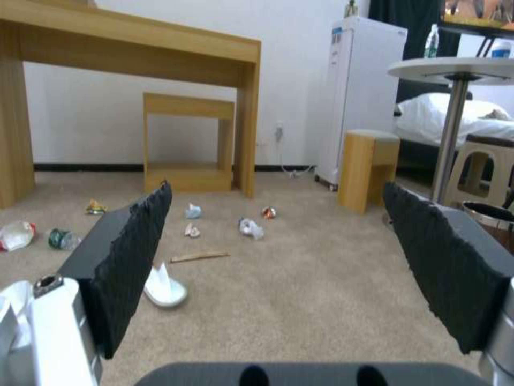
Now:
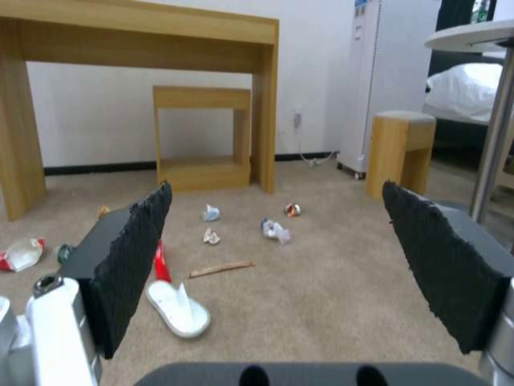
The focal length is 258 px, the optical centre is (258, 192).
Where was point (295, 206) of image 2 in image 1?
[271, 209]
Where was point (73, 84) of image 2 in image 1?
[66, 86]
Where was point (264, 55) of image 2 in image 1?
[247, 72]
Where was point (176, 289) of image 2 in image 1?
[158, 270]
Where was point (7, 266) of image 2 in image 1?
[1, 245]
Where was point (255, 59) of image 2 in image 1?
[239, 75]
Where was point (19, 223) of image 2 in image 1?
[9, 211]
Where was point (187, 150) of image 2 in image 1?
[173, 156]
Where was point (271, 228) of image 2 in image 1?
[247, 225]
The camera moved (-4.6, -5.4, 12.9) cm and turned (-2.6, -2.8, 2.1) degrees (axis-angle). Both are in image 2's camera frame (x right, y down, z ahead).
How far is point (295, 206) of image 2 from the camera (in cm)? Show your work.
Same point in image 1: (271, 209)
Lens distortion: small
Without the rotation = (271, 209) rotated by (2.6, 2.8, -2.1) degrees = (284, 197)
Shift in x = 284 - 295 = -11 px
Pixels from centre = 284 - 258 = 26 px
Depth = (focal length * move right - pixels from centre * move ahead) / shift = (258 * (-4.6) - 26 * 12.9) / (-11) = (-1186.8 - 335.4) / (-11) = -1522.2 / (-11) = 138.4 cm
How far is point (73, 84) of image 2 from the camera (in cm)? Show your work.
Same point in image 1: (66, 86)
Lens distortion: small, but non-square pixels can throw off triangulation
Estimated depth ≈ 169.1 cm
